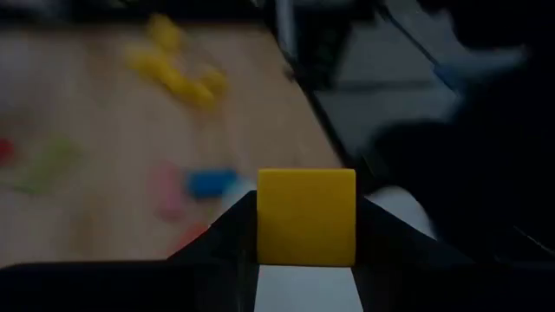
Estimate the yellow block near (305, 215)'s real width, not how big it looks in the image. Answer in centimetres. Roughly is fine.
3 centimetres
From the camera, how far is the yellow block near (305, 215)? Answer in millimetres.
86 millimetres
